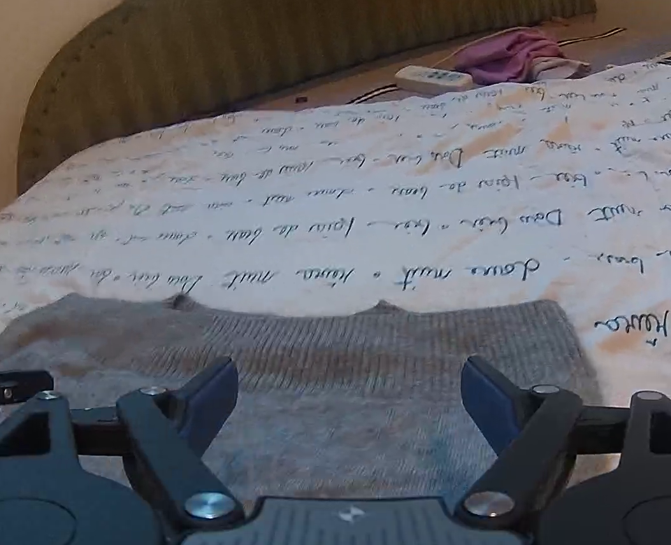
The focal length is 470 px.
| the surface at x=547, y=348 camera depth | 20.0 cm |
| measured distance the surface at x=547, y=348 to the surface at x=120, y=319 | 27.7 cm |
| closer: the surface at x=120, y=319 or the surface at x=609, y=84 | the surface at x=120, y=319 |
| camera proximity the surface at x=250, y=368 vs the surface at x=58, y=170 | the surface at x=250, y=368 |
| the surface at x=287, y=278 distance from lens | 32.6 cm |
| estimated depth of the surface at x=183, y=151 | 60.6 cm |
